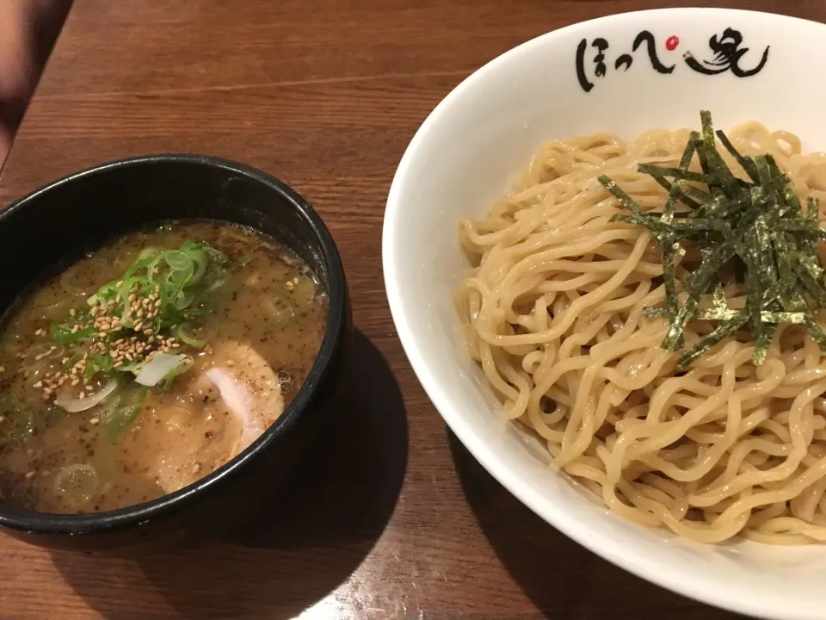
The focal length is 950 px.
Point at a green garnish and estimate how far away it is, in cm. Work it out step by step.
Location: (138, 319)
Edge pixels: (44, 395), (223, 254)
Size in the image = √((223 - 44)² + (395 - 254)²) = 228 px
Real size ≈ 8.2 cm
Distance from the camera = focal length · real size / size in the image = 950 · 8.2 / 228 = 34.2 cm
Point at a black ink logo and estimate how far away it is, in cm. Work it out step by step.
Location: (646, 39)
Edge pixels: (576, 59), (767, 52)
Size in the image = √((767 - 576)² + (59 - 52)²) = 191 px
Real size ≈ 7.6 cm
Distance from the camera = focal length · real size / size in the image = 950 · 7.6 / 191 = 37.8 cm
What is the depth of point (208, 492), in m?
0.276
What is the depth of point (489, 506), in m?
0.331
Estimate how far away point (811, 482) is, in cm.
30.5
